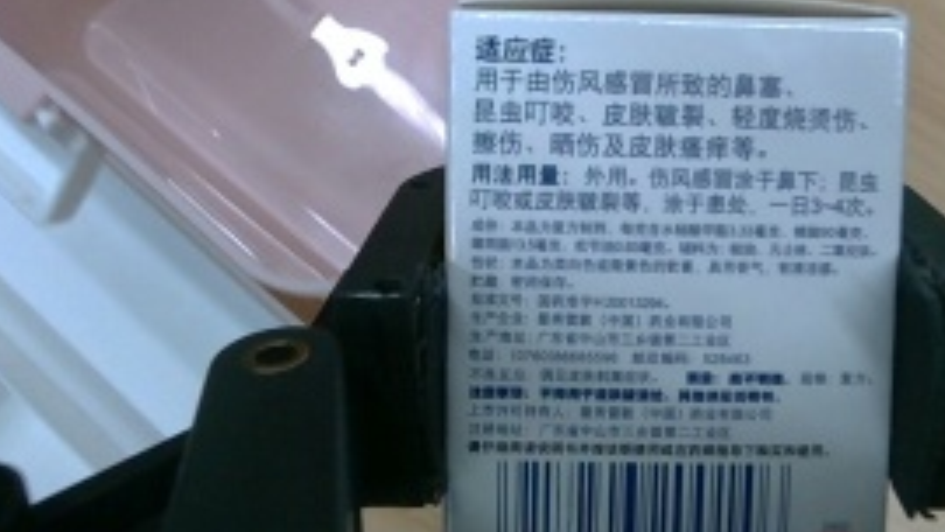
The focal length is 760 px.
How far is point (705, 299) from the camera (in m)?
0.079
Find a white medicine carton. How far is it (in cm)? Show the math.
Location: (677, 145)
Opposite edges: (453, 292), (890, 292)
Span in pixels = 890 - 453 = 437 px
Physical span ≈ 4.6 cm
Distance from the camera = focal length · physical span / span in pixels = 760 · 4.6 / 437 = 8.0 cm
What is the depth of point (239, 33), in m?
0.319
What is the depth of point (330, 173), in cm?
30.1
